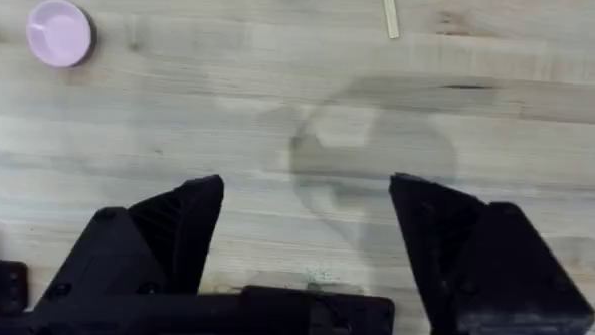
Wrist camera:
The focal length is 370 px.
est. distance the surface at (12, 191) to the surface at (413, 79): 54 centimeters.
real distance the surface at (591, 114) to the surface at (526, 134): 8 centimeters.
viewer distance to the surface at (314, 285): 49 centimeters.
the surface at (336, 233) z distance from camera: 48 centimeters.
the surface at (96, 44)–the surface at (336, 233) distance: 38 centimeters.
